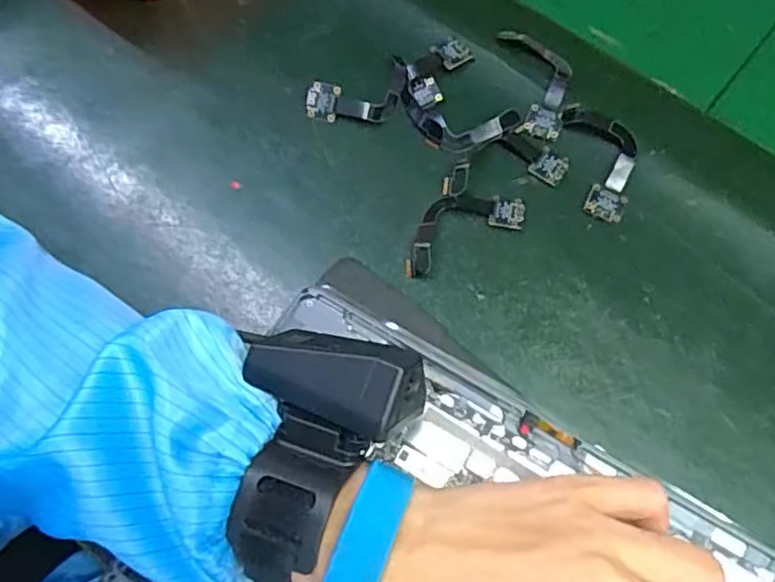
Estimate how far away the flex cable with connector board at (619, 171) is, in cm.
36.8
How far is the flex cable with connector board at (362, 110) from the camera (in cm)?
39.3
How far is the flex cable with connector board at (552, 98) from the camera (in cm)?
39.5
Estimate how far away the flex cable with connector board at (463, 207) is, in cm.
36.1
